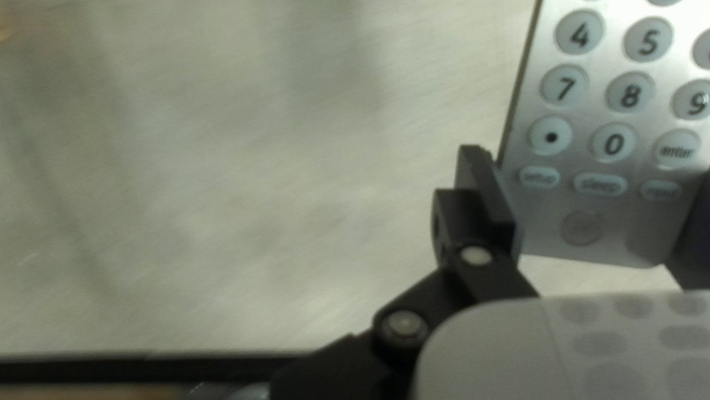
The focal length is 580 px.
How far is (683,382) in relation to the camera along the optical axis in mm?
72

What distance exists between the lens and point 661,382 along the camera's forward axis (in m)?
0.07

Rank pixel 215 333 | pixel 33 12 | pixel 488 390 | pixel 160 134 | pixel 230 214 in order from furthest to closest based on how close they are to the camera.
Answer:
pixel 215 333 > pixel 230 214 > pixel 160 134 > pixel 33 12 > pixel 488 390

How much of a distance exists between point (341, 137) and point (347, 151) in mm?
10

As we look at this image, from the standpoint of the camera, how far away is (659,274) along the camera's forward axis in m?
0.13

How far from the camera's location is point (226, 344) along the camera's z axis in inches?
18.11

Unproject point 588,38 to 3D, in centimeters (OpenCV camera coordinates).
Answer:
(5.2, -3.6, 13.1)

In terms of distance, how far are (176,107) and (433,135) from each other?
5.98 inches

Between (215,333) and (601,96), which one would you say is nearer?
(601,96)

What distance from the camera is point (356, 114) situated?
333mm

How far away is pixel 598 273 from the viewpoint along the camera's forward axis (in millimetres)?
389

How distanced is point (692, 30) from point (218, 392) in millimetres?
449

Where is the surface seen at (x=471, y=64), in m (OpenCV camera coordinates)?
(0.062, -0.072, 0.310)

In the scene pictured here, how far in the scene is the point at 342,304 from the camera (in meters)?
0.42

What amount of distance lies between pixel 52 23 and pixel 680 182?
0.31 m

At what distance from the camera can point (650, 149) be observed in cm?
14.1

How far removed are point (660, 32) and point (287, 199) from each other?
27.0 cm

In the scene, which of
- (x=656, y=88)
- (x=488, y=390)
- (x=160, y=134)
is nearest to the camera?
(x=488, y=390)

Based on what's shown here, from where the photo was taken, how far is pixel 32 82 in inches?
13.19

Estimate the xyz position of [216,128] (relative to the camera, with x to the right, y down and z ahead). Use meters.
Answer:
(-0.083, -0.043, 0.345)

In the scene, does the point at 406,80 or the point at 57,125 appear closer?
the point at 406,80

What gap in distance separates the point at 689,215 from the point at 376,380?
10.7cm

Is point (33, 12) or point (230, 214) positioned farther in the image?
point (230, 214)
